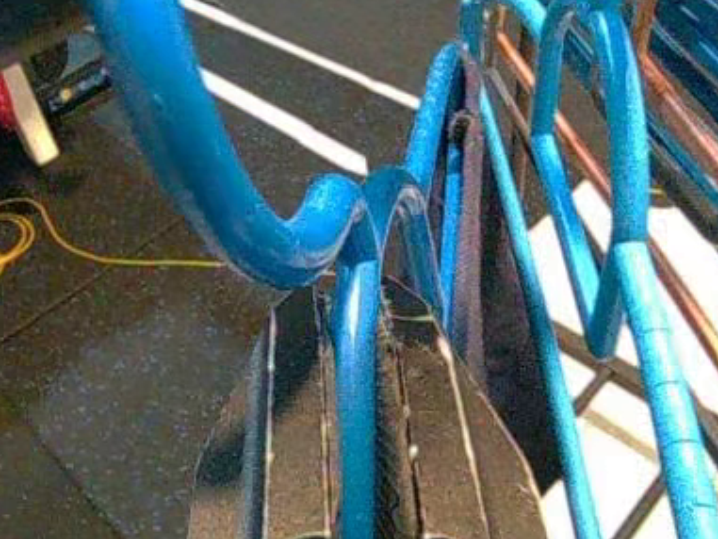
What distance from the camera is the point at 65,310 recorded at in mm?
1179

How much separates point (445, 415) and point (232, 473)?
0.85 inches

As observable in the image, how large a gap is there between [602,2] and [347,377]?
77mm

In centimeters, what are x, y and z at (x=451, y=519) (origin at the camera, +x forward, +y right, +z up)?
(6.9, 0.8, -2.2)

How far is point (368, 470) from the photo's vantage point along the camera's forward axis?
0.076 meters

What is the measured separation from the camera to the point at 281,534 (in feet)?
0.223

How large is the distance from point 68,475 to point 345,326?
3.294 ft

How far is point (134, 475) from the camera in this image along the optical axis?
3.175 feet

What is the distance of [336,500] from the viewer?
0.070m

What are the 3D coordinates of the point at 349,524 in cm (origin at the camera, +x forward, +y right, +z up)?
(7.6, -0.1, -2.5)

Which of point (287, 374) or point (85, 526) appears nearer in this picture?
point (287, 374)

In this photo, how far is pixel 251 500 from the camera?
0.230 feet

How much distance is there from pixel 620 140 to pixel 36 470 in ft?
3.367

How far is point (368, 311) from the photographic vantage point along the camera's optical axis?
8.5 cm

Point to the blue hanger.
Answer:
(166, 121)

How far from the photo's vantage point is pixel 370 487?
7.6cm
